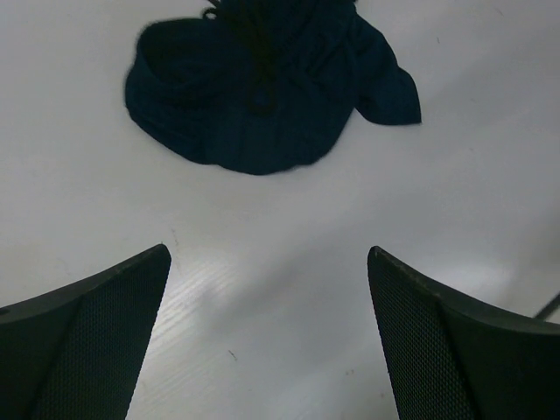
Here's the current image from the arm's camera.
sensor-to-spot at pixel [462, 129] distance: 439 mm
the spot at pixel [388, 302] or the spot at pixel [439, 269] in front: the spot at pixel [388, 302]
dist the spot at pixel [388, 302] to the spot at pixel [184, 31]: 356 mm
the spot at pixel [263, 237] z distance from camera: 370 mm
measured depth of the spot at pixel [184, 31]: 359 mm
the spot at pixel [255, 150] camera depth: 380 mm
